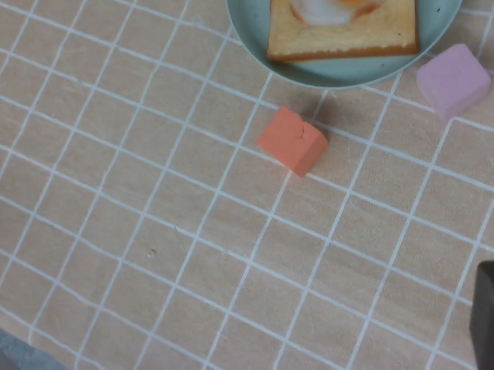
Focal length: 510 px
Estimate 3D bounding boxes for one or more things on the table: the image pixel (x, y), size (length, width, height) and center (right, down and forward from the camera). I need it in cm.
1. orange block: [297, 144], [4.1, 3.4, 3.4], [3.7, -2.9, 37.6] cm

